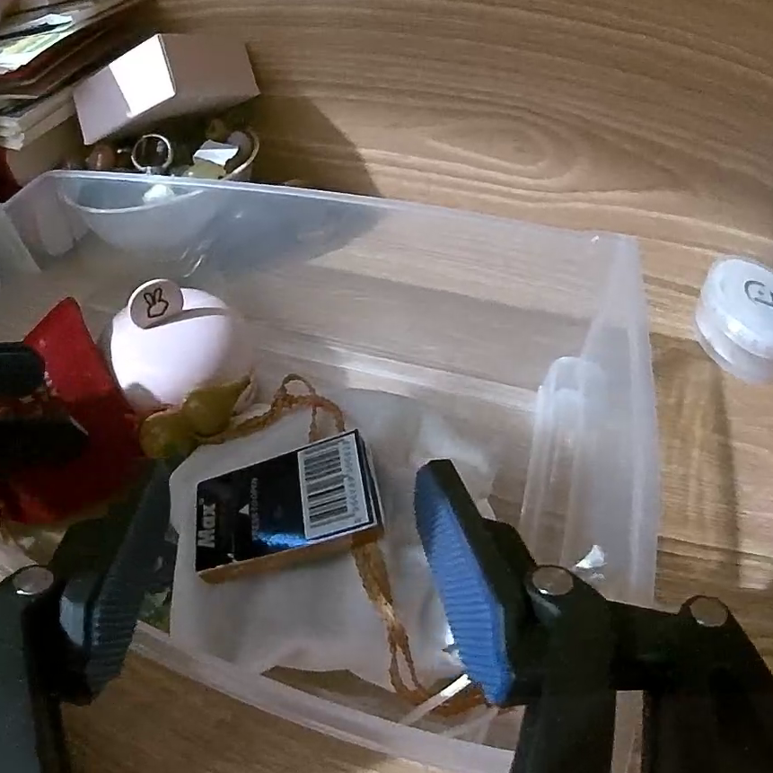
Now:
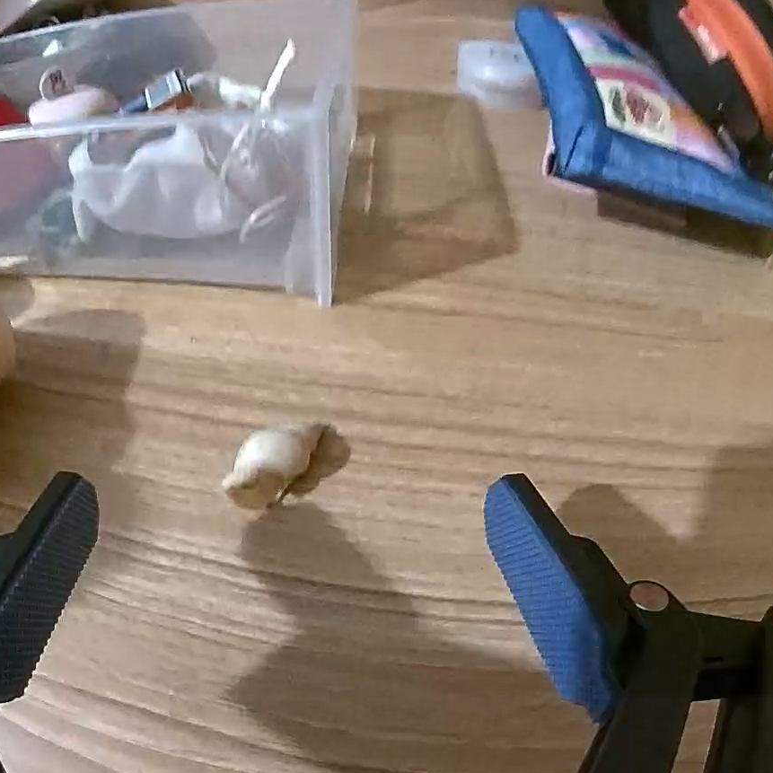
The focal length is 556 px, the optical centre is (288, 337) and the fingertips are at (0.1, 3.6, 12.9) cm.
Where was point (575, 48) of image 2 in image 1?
out of view
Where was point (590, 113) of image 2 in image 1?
out of view
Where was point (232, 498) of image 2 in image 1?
out of view
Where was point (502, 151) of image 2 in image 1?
[742, 461]
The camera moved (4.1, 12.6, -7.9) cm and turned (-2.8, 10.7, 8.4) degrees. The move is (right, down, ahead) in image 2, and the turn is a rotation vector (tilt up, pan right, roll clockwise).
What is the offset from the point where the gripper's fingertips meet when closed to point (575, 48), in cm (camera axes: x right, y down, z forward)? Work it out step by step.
Same point in image 1: out of view, so can't triangulate
Depth ≈ 23.1 cm
Right of the camera ≈ 14.8 cm
Down from the camera ≈ -15.0 cm
Offset = (right, down, depth) - fingertips = (14.8, -15.0, 23.1) - (0.1, 3.6, 12.9) = (14.7, -18.6, 10.2) cm
Between the fingers? no
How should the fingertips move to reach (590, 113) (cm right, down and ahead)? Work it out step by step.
Same point in image 1: out of view, so can't triangulate
Depth ≈ 19.5 cm
Right of the camera ≈ 12.7 cm
Down from the camera ≈ -9.5 cm
Offset = (right, down, depth) - fingertips = (12.7, -9.5, 19.5) - (0.1, 3.6, 12.9) = (12.6, -13.1, 6.6) cm
Between the fingers? no
